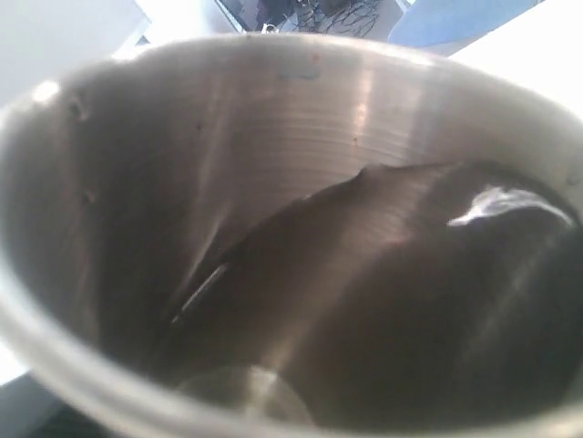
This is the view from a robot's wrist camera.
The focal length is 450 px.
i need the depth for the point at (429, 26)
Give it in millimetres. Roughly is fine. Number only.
1141
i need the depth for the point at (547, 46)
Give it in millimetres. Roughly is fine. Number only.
468
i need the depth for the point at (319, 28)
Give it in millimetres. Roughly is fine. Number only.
2205
